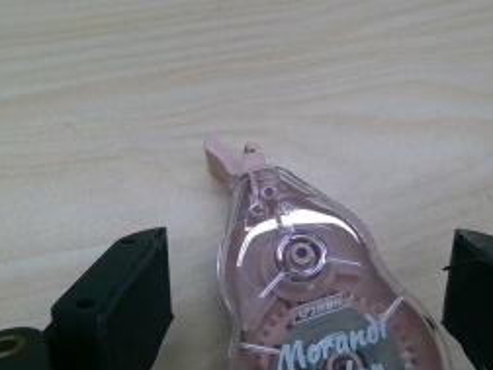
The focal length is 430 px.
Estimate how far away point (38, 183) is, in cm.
12.8
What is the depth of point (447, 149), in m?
0.139
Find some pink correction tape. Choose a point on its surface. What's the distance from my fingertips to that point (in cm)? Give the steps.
Where the fingertips would meet: pixel (308, 263), depth ≈ 11.4 cm
Pink correction tape: pixel (339, 369), depth ≈ 7.7 cm
Ahead = object depth - fingertip depth = 7.7 - 11.4 = -3.7 cm
Right of the fingertips ≈ 0.3 cm
Down from the fingertips ≈ 1.7 cm
Distance = √(ahead² + right² + down²) = √((-3.7)² + 0.3² + 1.7²) = 4.1 cm
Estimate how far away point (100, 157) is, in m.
0.133
